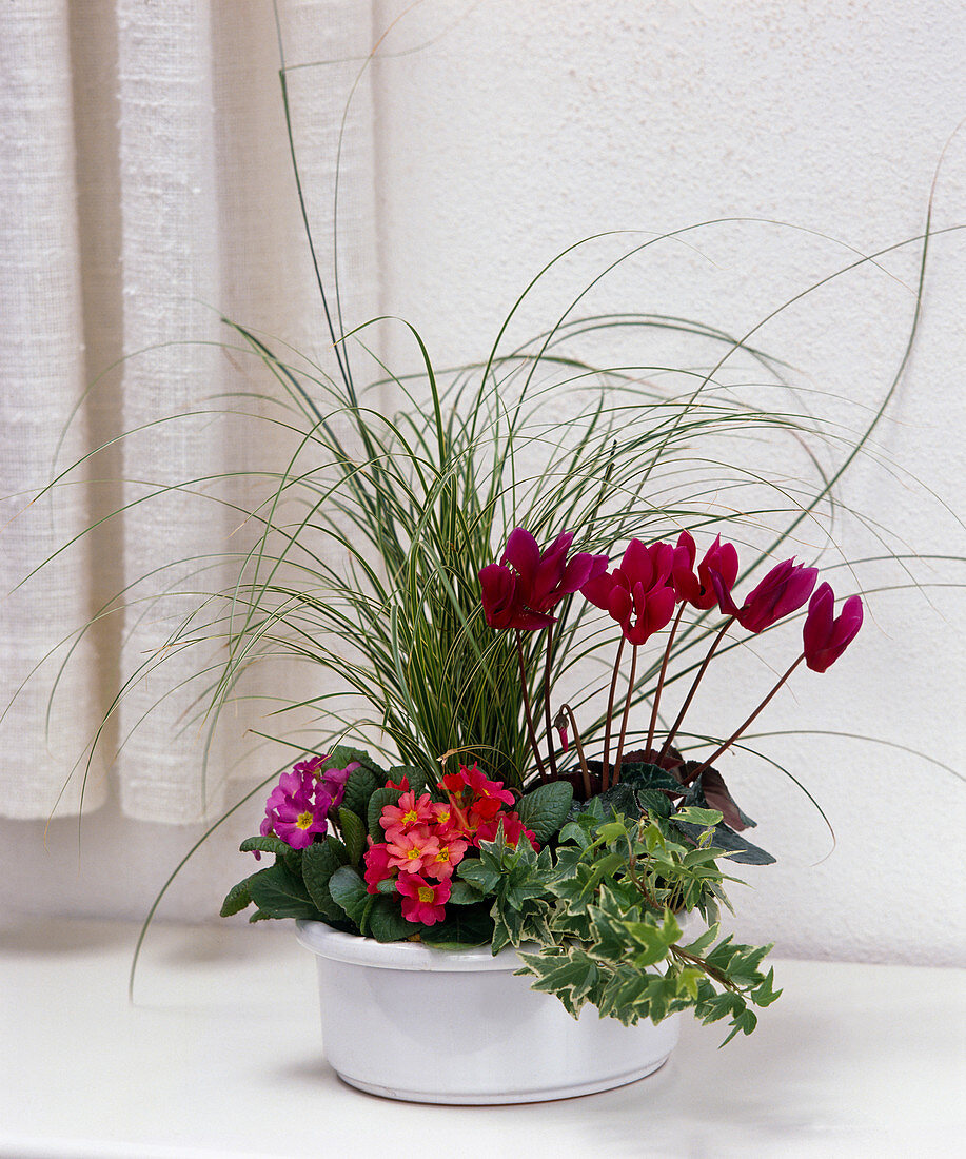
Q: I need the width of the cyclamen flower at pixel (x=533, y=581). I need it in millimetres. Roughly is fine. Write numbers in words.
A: seventy-four millimetres
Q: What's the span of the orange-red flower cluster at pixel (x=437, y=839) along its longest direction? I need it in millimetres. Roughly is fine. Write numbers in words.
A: ninety-eight millimetres
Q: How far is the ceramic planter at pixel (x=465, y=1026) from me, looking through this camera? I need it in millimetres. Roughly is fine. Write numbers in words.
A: eight hundred ninety-seven millimetres
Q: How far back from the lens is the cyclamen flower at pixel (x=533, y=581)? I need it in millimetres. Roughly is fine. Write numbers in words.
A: eight hundred eighty-four millimetres
